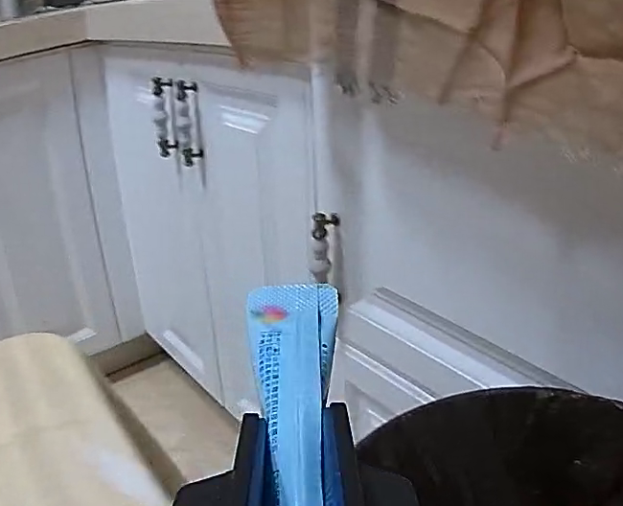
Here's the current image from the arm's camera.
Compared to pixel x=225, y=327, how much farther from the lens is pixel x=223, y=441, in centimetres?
In this image, pixel x=223, y=441 is behind pixel x=225, y=327 by roughly 15 cm.

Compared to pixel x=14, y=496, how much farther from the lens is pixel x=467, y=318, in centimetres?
In this image, pixel x=467, y=318 is behind pixel x=14, y=496 by roughly 30 cm.

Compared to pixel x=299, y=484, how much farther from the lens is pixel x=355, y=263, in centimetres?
In this image, pixel x=355, y=263 is behind pixel x=299, y=484 by roughly 51 cm.

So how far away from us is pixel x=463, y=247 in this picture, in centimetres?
The camera sees pixel x=463, y=247 at a depth of 50 cm.

